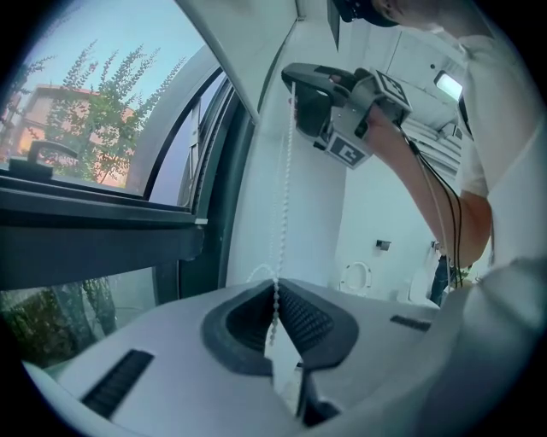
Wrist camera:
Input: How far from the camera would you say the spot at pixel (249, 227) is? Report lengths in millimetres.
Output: 282 mm
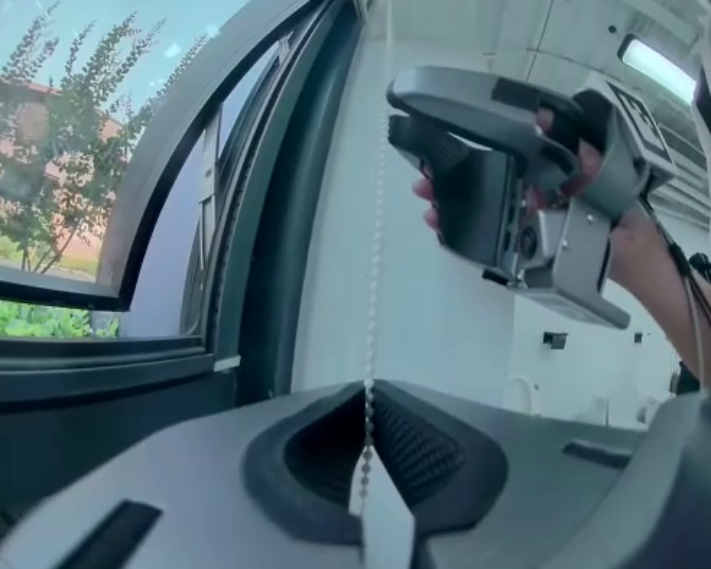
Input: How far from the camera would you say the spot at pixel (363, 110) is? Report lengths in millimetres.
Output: 264 mm
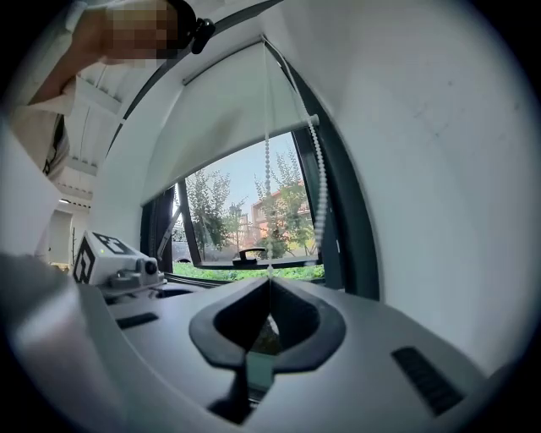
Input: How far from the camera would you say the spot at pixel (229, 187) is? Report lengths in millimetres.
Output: 557 mm
